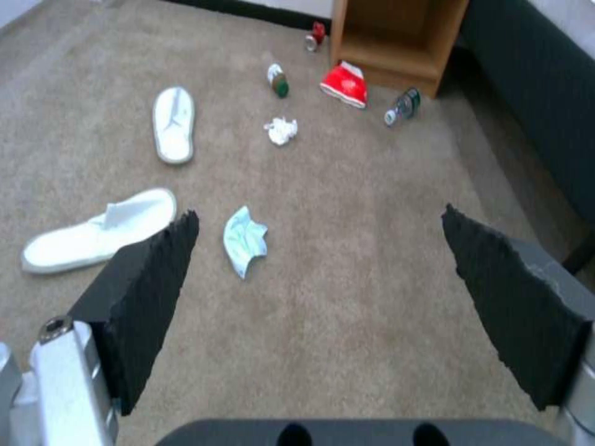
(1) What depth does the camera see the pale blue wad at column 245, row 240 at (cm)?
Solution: 62.6
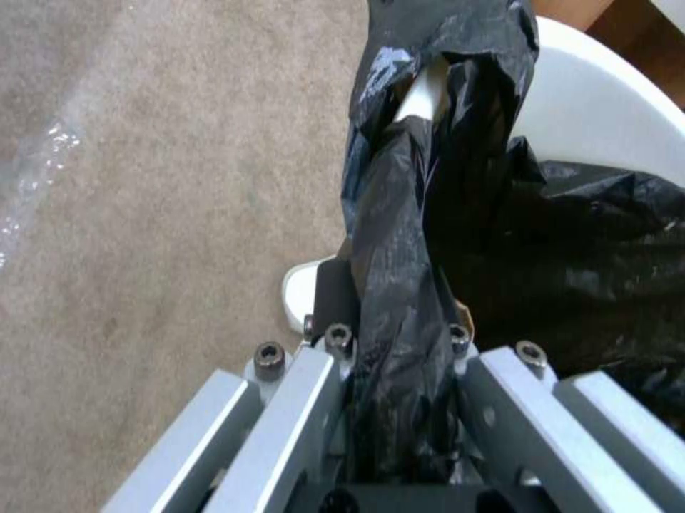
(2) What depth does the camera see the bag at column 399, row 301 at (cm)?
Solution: 9.4
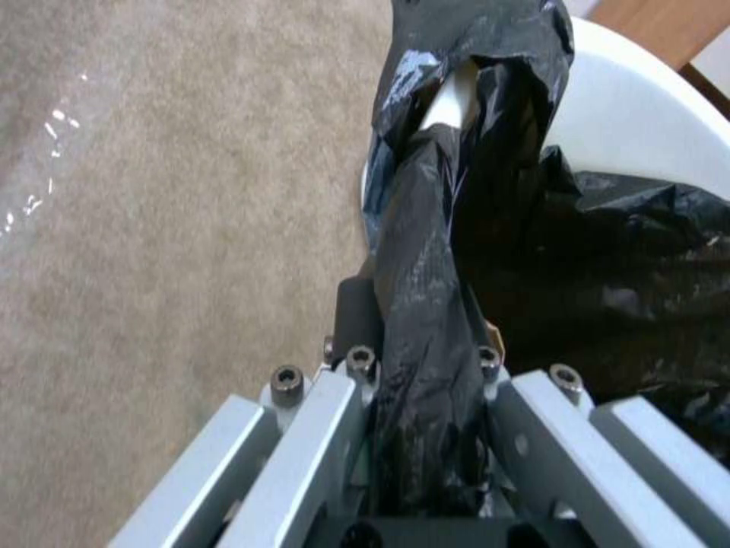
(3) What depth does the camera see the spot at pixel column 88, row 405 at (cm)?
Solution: 38.2
